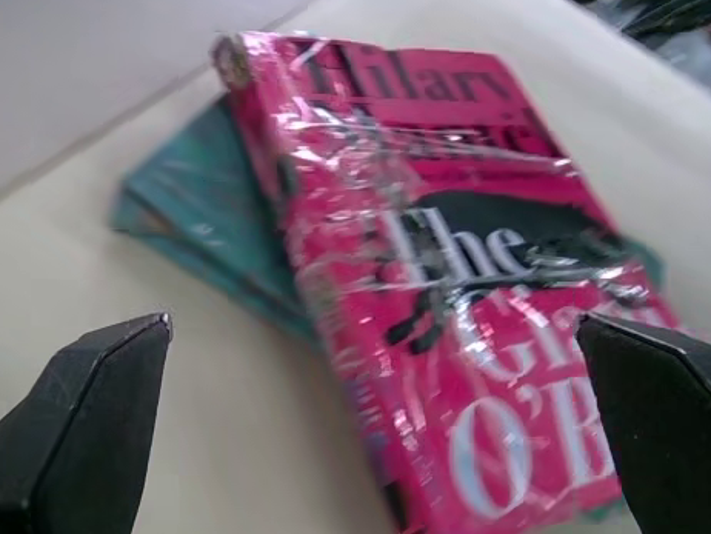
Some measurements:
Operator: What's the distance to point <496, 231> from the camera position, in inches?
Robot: 10.3
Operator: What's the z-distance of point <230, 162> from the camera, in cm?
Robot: 27.1
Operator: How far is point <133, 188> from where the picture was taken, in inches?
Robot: 9.4
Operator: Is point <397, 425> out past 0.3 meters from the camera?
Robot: Nope.
